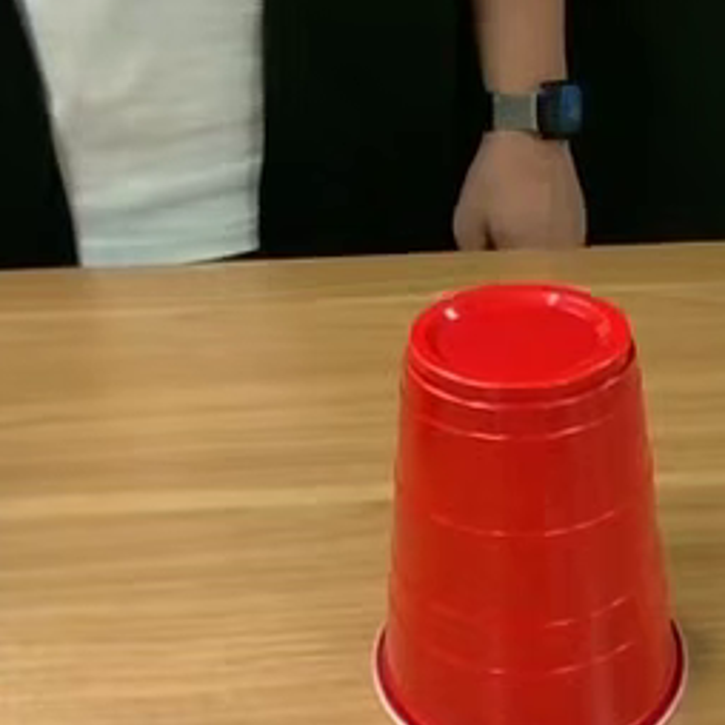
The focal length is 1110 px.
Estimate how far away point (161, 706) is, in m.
0.34
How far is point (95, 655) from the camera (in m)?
0.36
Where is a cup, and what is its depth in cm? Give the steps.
Position in the image: (529, 657)
Edge pixels: (395, 530), (657, 530)
Apparent span = 657 − 395 = 262 px
Actual span ≈ 7.4 cm
Distance = focal length × actual span ÷ apparent span = 1110 × 7.4 ÷ 262 = 31.4 cm
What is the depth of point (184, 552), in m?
0.40
